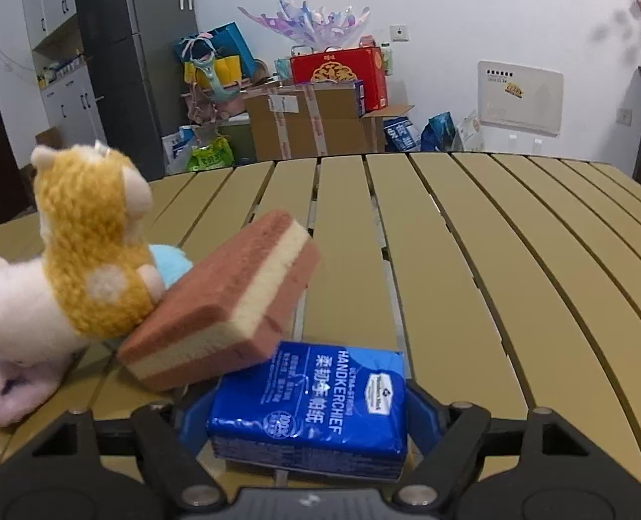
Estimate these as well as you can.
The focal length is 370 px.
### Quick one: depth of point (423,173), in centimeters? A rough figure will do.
Close to 41cm.

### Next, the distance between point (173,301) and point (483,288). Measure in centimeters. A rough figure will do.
19cm

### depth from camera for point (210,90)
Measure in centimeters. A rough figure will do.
Roughly 180cm from the viewpoint.

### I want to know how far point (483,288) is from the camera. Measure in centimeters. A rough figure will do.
Point (483,288) sits about 23cm away.

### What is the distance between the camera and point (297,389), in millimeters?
I'd say 123mm.

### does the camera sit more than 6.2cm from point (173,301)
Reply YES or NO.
YES

